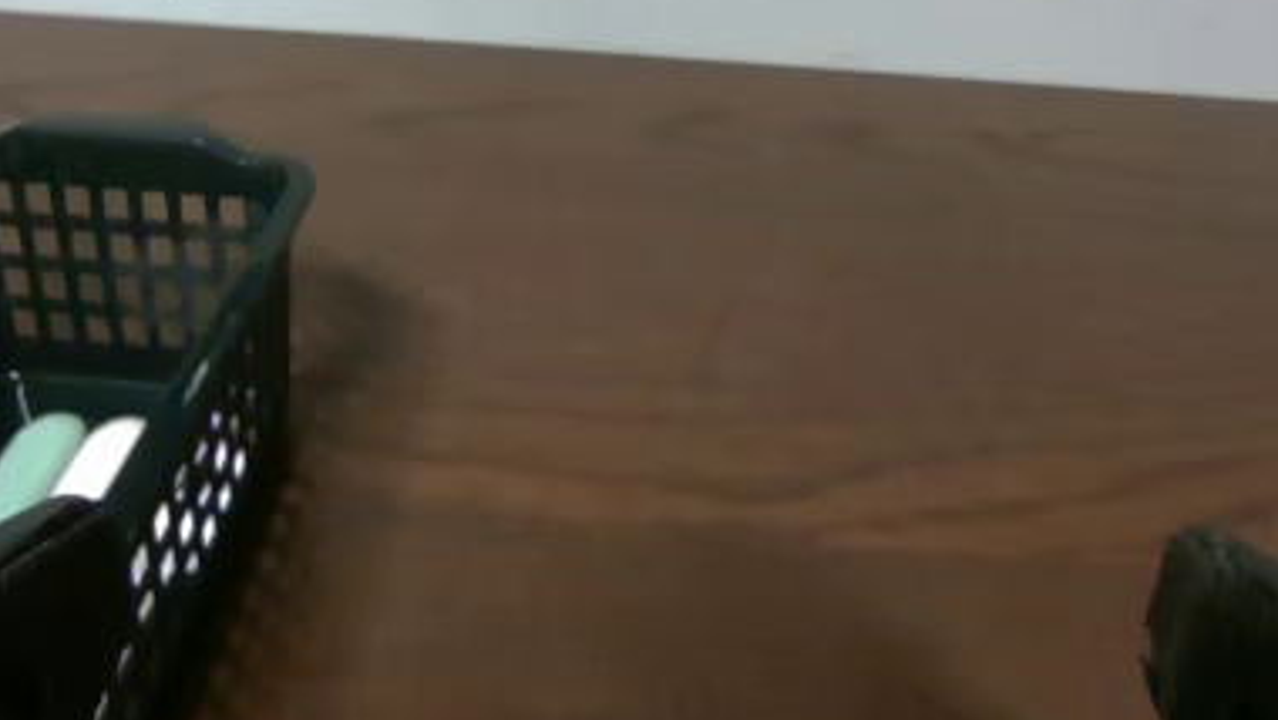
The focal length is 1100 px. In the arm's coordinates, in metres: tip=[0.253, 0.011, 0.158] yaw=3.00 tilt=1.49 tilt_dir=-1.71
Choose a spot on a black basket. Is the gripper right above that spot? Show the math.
Black basket: at (38, 270)
Spot straight below the gripper: below the picture
Error right in the picture ≈ -0.187 m
Error up in the picture ≈ 0.223 m
Picture right, in the arm's axes = (cos(yaw), sin(yaw)) = (cos(3.00), sin(3.00)) = (-0.990, 0.141)
Picture up, in the arm's axes = (-sin(yaw), cos(yaw)) = (-0.141, -0.990)
Move = error right * picture right + error up * picture up = -0.187 * (-0.990, 0.141) + 0.223 * (-0.141, -0.990) = (0.154, -0.247) m
Target = tip + move = (0.253, 0.011) + (0.154, -0.247) = (0.407, -0.236) m
Distance to move = sqrt(0.154^2 + (-0.247)^2) = 0.291 m
Lined up (within 0.02 m)? 0.291 >= 0.02, so no
